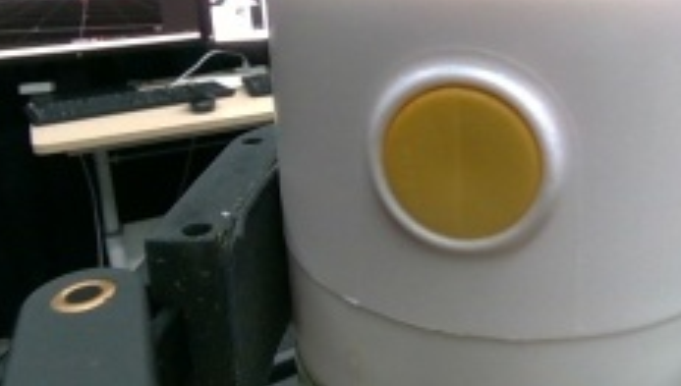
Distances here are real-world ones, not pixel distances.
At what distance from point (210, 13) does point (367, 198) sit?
2068 millimetres

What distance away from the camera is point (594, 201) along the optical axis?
0.058 metres

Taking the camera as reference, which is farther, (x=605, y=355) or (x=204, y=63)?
(x=204, y=63)

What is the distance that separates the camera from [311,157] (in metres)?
0.070

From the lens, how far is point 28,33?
5.831 feet

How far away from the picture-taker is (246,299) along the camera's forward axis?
0.078 meters

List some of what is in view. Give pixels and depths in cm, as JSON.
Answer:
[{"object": "white plastic jar lid", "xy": [529, 181], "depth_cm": 5.7}, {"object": "plain round yellow button", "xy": [464, 163], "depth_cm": 5.9}]

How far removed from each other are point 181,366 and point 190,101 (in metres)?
1.695

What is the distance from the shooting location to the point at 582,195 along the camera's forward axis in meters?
0.058

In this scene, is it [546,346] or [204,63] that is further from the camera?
[204,63]

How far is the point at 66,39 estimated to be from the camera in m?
1.825

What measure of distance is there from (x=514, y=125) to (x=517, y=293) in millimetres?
17

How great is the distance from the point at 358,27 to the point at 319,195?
20mm

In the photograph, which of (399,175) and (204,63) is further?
(204,63)

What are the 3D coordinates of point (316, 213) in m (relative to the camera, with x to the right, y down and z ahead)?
(-0.002, 0.002, 0.072)

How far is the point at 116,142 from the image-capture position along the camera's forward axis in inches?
59.67

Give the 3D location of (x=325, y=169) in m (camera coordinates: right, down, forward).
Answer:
(-0.001, -0.003, 0.069)

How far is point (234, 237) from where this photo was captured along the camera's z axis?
0.074m
